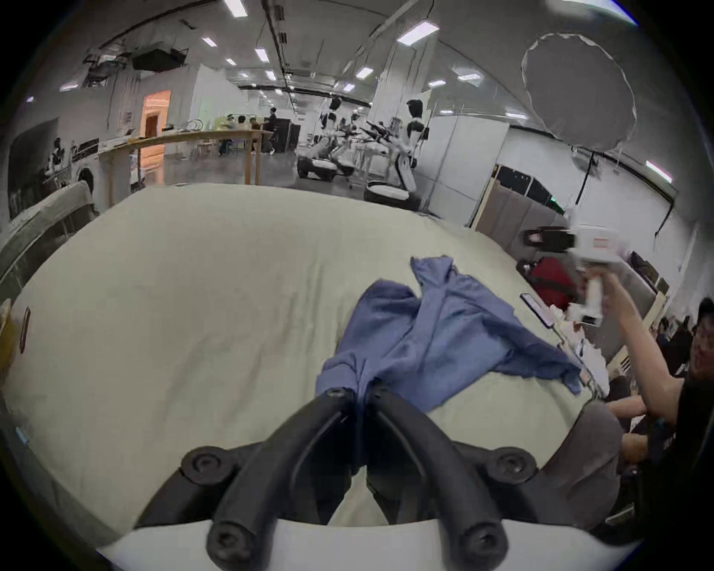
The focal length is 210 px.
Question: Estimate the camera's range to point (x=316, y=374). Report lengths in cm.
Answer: 23.8 cm

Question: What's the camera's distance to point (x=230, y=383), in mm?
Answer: 194 mm

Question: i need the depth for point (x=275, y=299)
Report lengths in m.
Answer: 0.320 m

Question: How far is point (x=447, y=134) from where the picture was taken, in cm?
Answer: 269.4 cm

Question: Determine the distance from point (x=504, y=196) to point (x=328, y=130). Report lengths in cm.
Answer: 307.5 cm

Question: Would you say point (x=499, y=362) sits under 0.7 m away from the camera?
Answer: Yes

